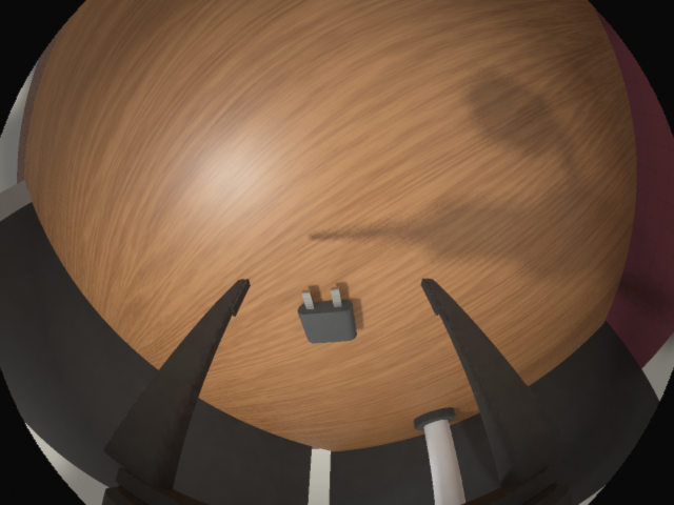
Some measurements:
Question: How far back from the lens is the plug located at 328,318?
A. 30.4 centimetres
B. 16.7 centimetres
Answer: B

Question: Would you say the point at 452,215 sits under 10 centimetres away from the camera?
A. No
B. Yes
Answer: A

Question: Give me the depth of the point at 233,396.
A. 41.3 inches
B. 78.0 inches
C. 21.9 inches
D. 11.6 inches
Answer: D

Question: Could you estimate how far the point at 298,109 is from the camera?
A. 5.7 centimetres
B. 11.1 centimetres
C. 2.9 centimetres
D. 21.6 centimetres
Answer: B

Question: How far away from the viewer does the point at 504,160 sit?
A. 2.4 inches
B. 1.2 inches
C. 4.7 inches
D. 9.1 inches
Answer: C

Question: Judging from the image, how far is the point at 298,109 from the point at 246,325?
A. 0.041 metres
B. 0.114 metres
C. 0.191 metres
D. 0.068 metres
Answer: C

